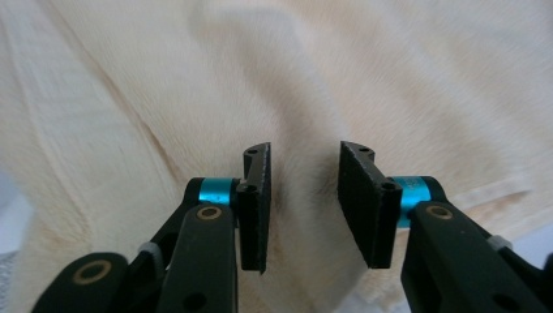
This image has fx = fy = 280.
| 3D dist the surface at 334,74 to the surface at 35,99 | 0.17 meters |
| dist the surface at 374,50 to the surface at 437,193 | 0.13 meters |
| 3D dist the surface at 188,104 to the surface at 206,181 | 0.08 meters |
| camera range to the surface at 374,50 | 0.18 meters |
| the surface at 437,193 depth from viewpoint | 0.08 meters |
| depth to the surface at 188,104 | 0.15 meters |
